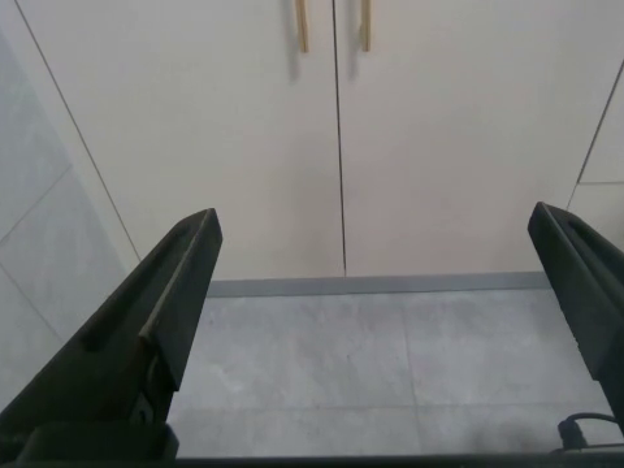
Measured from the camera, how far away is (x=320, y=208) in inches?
30.89

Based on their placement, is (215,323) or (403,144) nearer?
(403,144)

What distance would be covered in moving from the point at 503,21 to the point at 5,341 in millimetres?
799

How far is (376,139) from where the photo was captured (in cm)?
68.4

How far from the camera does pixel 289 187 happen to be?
75.7cm

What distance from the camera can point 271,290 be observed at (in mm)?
1015

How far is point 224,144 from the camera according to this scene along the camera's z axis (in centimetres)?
70.6

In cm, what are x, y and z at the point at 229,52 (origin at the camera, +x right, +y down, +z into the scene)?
(-11.6, -25.7, 60.6)

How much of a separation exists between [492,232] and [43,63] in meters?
0.797

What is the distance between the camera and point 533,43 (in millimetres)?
567

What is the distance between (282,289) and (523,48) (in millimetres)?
696

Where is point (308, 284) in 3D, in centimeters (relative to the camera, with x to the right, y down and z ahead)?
(-0.6, 11.7, 99.1)

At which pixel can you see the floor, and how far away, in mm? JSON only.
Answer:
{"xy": [360, 364], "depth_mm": 863}

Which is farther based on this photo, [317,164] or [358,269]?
[358,269]

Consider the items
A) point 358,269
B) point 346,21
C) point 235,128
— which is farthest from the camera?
point 358,269

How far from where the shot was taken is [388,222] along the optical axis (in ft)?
2.628

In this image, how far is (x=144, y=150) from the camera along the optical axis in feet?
2.364

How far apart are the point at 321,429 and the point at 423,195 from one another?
0.469 m
